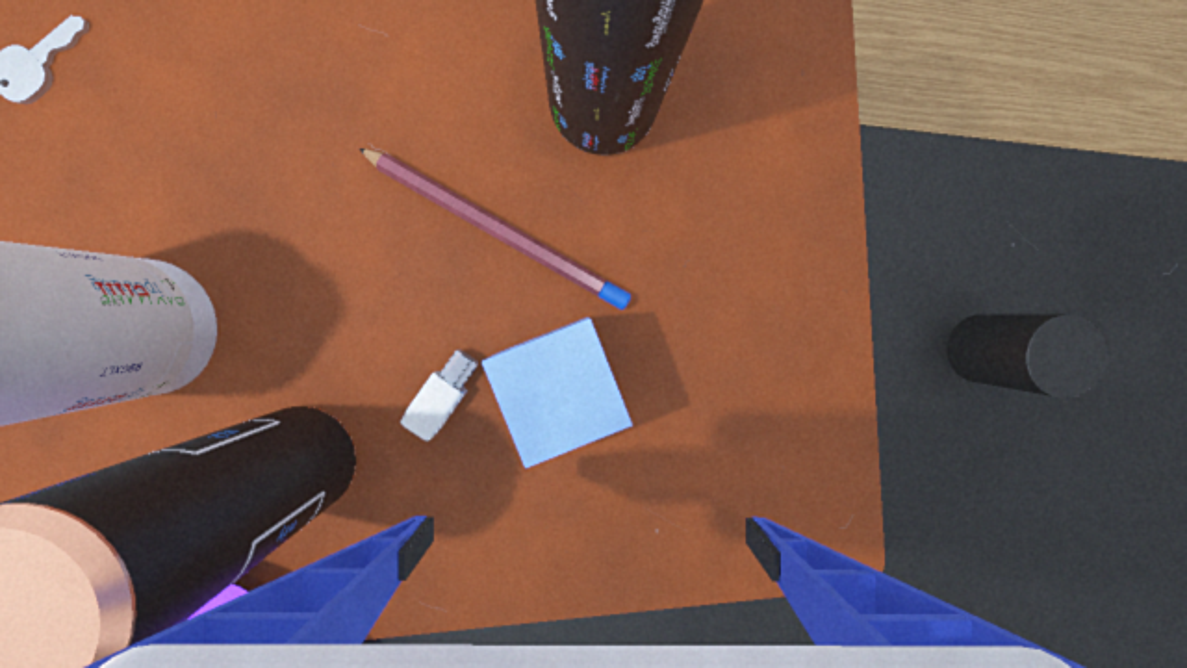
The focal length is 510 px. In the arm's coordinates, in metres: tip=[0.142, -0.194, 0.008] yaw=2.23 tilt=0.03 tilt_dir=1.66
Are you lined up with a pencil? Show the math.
Pencil: pixel (497, 229)
Where the gripper would land: (585, 456)
Offset right in the picture ~ -0.043 m
Offset up in the picture ~ 0.113 m
Picture right, in the arm's axes = (cos(yaw), sin(yaw)) = (cos(2.23), sin(2.23)) = (-0.612, 0.790)
Picture up, in the arm's axes = (-sin(yaw), cos(yaw)) = (-0.790, -0.612)
Move = offset right * picture right + offset up * picture up = -0.043 * (-0.612, 0.790) + 0.113 * (-0.790, -0.612) = (-0.063, -0.103) m
New position = tip + move = (0.142, -0.194) + (-0.063, -0.103) = (0.079, -0.297) m
Length of the move = sqrt((-0.063)**2 + (-0.103)**2) = 0.121 m
Lined up (within 0.02 m)? 0.121 >= 0.02, so no
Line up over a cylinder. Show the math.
Cylinder: pixel (1028, 353)
Where the gripper would land: (585, 456)
Offset right in the picture ~ 0.188 m
Offset up in the picture ~ 0.057 m
Picture right, in the arm's axes = (cos(yaw), sin(yaw)) = (cos(2.23), sin(2.23)) = (-0.612, 0.790)
Picture up, in the arm's axes = (-sin(yaw), cos(yaw)) = (-0.790, -0.612)
Move = offset right * picture right + offset up * picture up = 0.188 * (-0.612, 0.790) + 0.057 * (-0.790, -0.612) = (-0.160, 0.114) m
New position = tip + move = (0.142, -0.194) + (-0.160, 0.114) = (-0.018, -0.080) m
Length of the move = sqrt((-0.160)**2 + 0.114**2) = 0.196 m
Lined up before the move (within 0.02 m)? 0.196 >= 0.02, so no
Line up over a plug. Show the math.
Plug: pixel (440, 396)
Where the gripper would land: (585, 456)
Offset right in the picture ~ -0.069 m
Offset up in the picture ~ 0.033 m
Picture right, in the arm's axes = (cos(yaw), sin(yaw)) = (cos(2.23), sin(2.23)) = (-0.612, 0.790)
Picture up, in the arm's axes = (-sin(yaw), cos(yaw)) = (-0.790, -0.612)
Move = offset right * picture right + offset up * picture up = -0.069 * (-0.612, 0.790) + 0.033 * (-0.790, -0.612) = (0.016, -0.075) m
New position = tip + move = (0.142, -0.194) + (0.016, -0.075) = (0.158, -0.269) m
Length of the move = sqrt(0.016**2 + (-0.075)**2) = 0.077 m
Lined up before the move (within 0.02 m)? 0.077 >= 0.02, so no
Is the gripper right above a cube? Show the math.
Cube: pixel (557, 392)
Where the gripper would land: (585, 456)
Offset right in the picture ~ -0.013 m
Offset up in the picture ~ 0.040 m
Picture right, in the arm's axes = (cos(yaw), sin(yaw)) = (cos(2.23), sin(2.23)) = (-0.612, 0.790)
Picture up, in the arm's axes = (-sin(yaw), cos(yaw)) = (-0.790, -0.612)
Move = offset right * picture right + offset up * picture up = -0.013 * (-0.612, 0.790) + 0.040 * (-0.790, -0.612) = (-0.024, -0.035) m
New position = tip + move = (0.142, -0.194) + (-0.024, -0.035) = (0.118, -0.229) m
Length of the move = sqrt((-0.024)**2 + (-0.035)**2) = 0.042 m
Lined up (within 0.02 m)? 0.042 >= 0.02, so no
